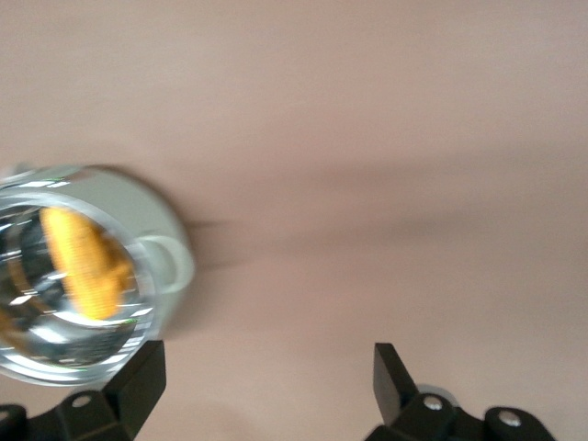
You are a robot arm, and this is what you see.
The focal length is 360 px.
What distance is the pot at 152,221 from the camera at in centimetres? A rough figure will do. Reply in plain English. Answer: Estimated at 44 centimeters.
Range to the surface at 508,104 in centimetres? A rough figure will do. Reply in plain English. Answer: 46 centimeters from the camera.
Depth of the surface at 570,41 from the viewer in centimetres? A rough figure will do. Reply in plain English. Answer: I'd say 44 centimeters.
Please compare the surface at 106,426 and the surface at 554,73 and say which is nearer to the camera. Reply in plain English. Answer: Closer: the surface at 106,426
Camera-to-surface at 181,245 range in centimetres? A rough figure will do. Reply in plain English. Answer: 45 centimeters.
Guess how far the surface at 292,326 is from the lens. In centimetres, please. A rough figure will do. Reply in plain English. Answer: The surface at 292,326 sits about 55 centimeters away.
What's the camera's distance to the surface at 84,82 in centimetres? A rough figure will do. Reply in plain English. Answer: It's roughly 44 centimeters from the lens.
